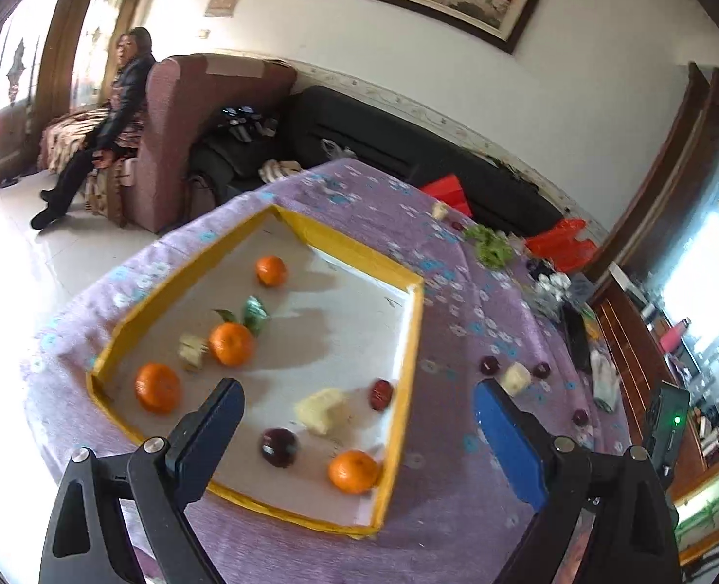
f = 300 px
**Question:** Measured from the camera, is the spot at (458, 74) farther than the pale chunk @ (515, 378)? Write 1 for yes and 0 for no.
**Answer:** 1

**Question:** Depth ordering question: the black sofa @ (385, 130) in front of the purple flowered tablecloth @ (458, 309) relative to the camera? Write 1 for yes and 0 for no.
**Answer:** 0

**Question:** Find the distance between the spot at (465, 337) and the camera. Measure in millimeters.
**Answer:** roughly 398 mm

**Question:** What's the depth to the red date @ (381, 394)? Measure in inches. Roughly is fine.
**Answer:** roughly 10 in

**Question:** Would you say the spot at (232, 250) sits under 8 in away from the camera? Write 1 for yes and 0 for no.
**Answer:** 0

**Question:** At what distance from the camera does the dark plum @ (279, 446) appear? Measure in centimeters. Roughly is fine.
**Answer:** roughly 18 cm

